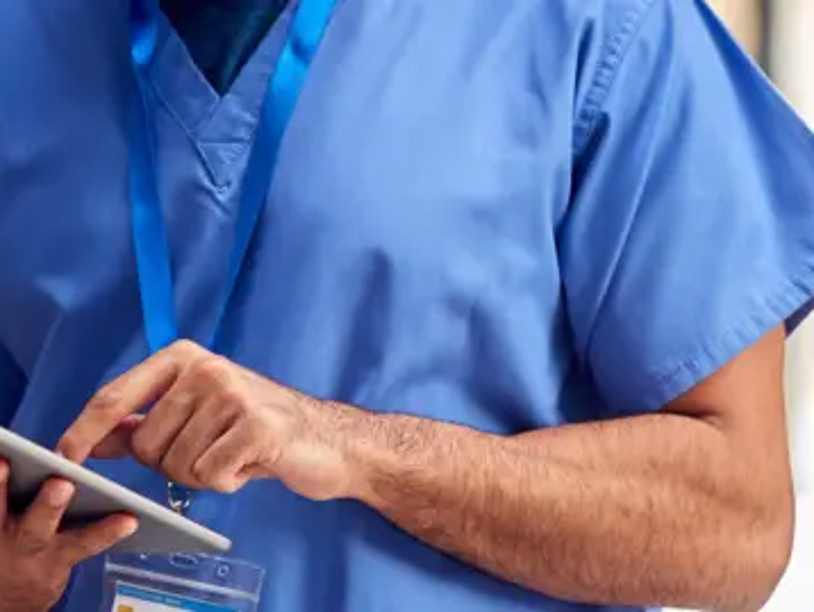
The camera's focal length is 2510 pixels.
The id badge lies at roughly 1.51 m from the camera.
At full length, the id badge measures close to 0.09 m.
